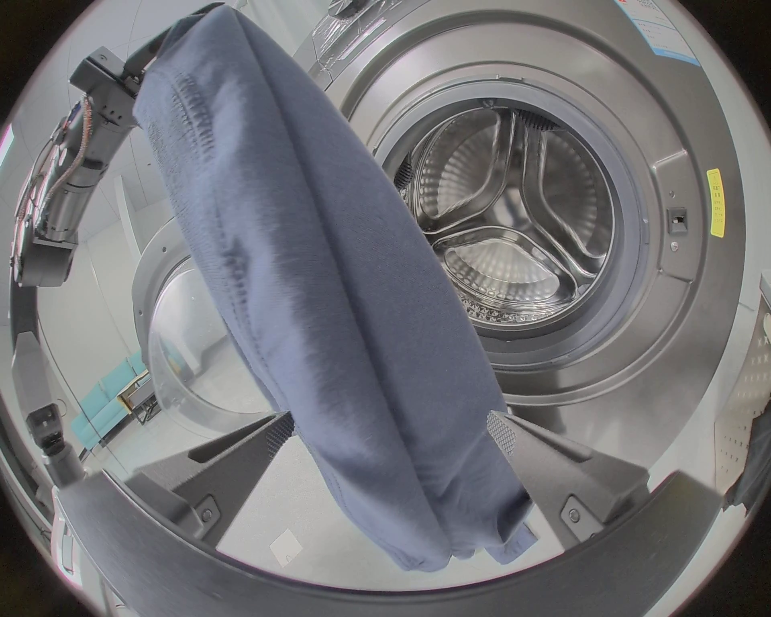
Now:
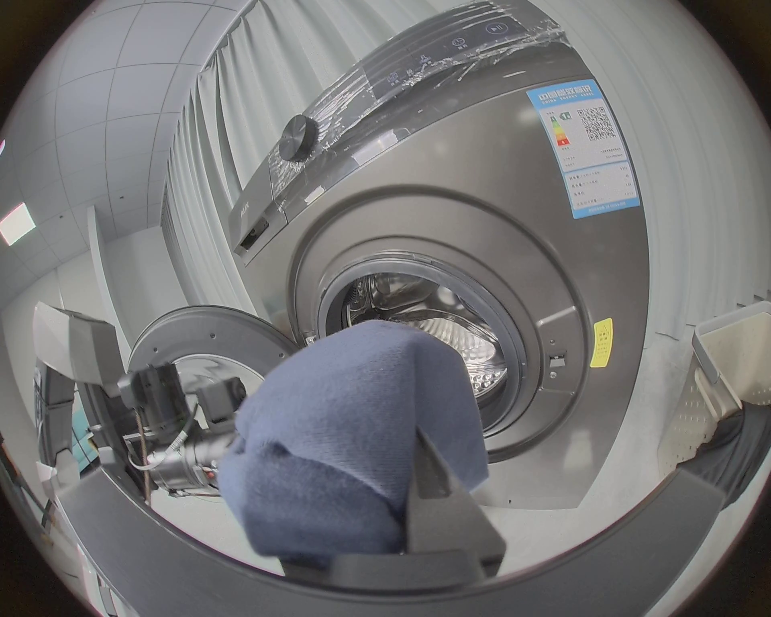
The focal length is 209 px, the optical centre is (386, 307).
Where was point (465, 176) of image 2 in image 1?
out of view
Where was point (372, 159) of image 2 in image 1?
out of view
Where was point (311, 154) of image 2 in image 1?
[369, 5]
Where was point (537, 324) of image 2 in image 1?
[653, 168]
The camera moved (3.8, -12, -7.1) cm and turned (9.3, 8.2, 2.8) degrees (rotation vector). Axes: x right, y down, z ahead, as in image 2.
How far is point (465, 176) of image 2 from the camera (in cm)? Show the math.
In image 1: out of view, so can't triangulate
Depth by eye ≈ 15.2 cm
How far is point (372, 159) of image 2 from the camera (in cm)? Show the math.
In image 1: out of view, so can't triangulate
Depth by eye ≈ 17.8 cm
